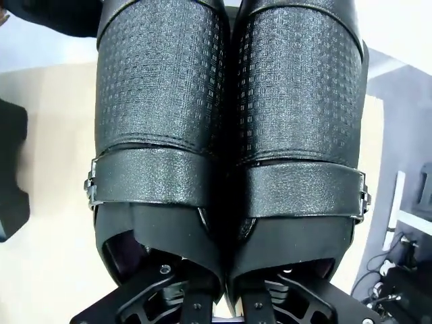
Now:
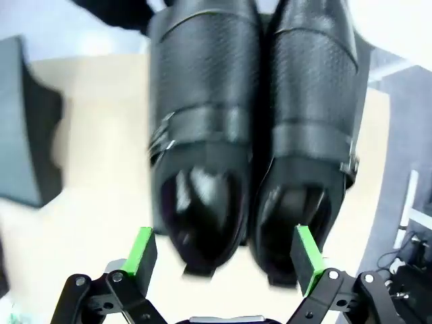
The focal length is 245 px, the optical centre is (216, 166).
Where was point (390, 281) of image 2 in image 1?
[381, 283]
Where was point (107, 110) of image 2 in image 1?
[72, 127]
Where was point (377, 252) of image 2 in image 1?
[367, 255]
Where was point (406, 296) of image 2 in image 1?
[398, 298]
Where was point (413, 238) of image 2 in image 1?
[402, 239]
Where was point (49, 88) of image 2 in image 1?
[13, 103]
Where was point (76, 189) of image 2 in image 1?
[44, 215]
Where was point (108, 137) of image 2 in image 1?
[74, 158]
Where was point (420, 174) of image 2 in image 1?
[407, 175]
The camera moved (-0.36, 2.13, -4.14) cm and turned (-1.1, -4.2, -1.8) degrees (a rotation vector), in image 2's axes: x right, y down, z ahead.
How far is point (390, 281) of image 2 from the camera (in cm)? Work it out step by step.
In image 1: (381, 283)
Lens distortion: too large to triangulate
Depth by eye ≈ 117.6 cm
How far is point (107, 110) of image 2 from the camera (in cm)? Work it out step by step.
In image 1: (72, 127)
Lens distortion: too large to triangulate
Depth by eye ≈ 32.7 cm
